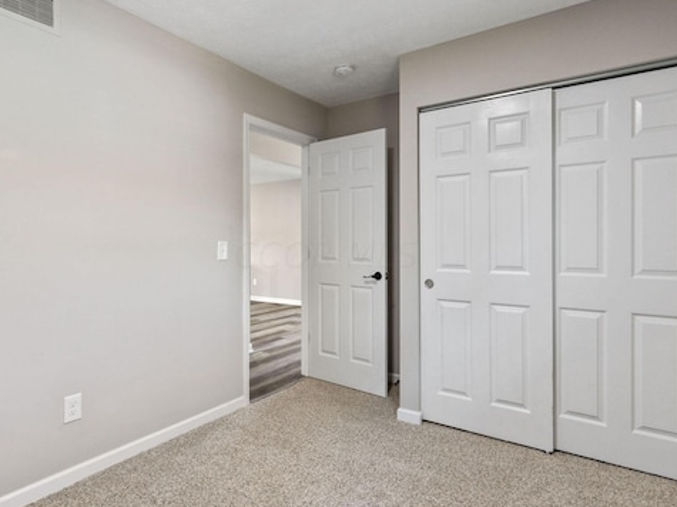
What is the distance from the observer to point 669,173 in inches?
80.7

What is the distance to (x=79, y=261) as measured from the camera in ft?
6.61

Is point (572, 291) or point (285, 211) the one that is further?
point (285, 211)

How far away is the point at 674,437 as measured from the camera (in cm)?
207

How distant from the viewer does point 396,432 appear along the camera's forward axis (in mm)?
2602

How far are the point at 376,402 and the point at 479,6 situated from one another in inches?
103

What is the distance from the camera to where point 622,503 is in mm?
1880

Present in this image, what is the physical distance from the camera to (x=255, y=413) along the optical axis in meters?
2.85

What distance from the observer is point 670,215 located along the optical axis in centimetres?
205

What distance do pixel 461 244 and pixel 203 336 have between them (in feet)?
5.76

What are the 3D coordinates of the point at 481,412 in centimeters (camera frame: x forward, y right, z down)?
(255, 86, 97)

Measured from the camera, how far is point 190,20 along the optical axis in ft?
7.58

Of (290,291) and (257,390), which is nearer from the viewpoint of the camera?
(257,390)

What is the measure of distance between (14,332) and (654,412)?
3051 millimetres

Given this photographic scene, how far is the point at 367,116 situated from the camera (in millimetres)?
3681

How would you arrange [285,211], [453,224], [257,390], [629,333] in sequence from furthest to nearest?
[285,211]
[257,390]
[453,224]
[629,333]

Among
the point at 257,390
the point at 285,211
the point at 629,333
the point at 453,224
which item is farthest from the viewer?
the point at 285,211

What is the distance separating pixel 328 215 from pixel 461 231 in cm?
124

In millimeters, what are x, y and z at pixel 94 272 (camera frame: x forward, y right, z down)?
(2081, -1253, 99)

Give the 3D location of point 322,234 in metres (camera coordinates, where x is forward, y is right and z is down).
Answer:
(3.53, -0.14, -0.16)

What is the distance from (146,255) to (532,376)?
2.31 m

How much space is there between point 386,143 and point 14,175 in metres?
2.55

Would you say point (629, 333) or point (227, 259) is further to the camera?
point (227, 259)
